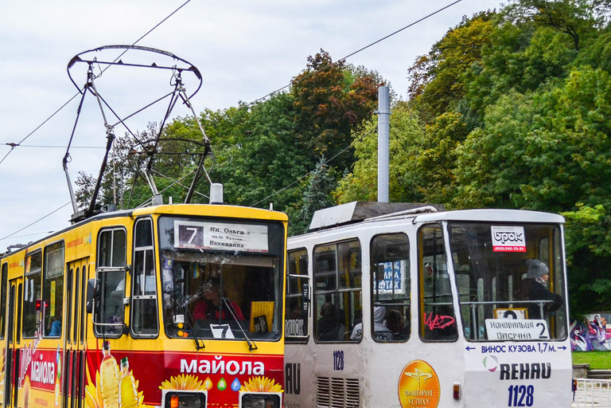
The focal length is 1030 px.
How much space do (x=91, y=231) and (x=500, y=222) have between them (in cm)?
469

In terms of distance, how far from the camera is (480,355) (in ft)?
35.0

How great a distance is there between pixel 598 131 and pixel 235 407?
4264 cm

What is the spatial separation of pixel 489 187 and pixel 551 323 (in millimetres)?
40364

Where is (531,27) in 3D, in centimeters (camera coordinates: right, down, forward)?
(1279, -999, 5869)

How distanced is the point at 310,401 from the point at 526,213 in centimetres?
385

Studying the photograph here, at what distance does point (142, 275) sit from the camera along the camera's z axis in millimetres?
10943

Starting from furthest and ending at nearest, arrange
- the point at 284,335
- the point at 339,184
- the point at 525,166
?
the point at 339,184 → the point at 525,166 → the point at 284,335

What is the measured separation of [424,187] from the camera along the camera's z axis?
57735 millimetres

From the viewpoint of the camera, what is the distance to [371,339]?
38.9ft

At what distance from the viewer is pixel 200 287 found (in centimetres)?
1097

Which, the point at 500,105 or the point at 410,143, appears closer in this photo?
the point at 500,105

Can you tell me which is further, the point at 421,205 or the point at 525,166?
the point at 525,166

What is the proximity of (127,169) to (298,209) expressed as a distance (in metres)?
10.6

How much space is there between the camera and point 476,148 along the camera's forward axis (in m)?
51.3

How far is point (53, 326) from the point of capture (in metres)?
13.3

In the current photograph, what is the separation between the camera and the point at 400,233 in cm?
1158

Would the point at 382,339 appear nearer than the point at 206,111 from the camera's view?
Yes

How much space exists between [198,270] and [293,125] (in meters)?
56.9

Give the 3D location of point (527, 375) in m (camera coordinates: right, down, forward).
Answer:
(2.33, 1.81, 10.82)

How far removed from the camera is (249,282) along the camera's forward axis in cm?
1123

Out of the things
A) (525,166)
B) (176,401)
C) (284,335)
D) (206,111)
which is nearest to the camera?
(176,401)

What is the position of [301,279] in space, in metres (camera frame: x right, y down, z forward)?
(-0.05, 0.96, 13.20)
